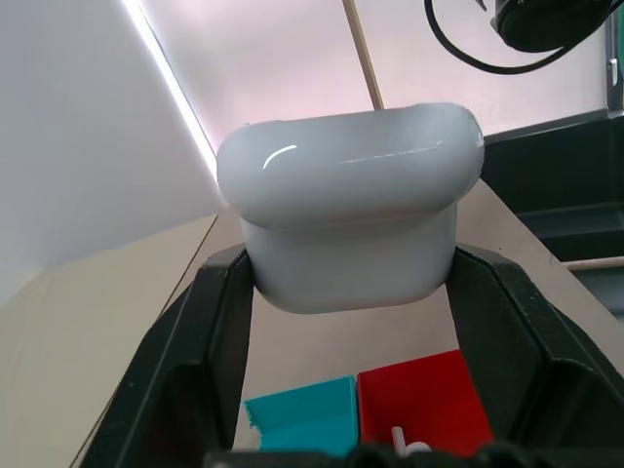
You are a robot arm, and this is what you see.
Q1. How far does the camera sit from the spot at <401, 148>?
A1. 6.9cm

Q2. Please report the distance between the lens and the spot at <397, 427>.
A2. 20.2cm

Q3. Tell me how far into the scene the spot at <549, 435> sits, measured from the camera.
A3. 6.3cm

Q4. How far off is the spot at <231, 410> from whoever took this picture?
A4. 7.2cm

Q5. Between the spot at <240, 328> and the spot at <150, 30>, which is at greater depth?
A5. the spot at <150, 30>

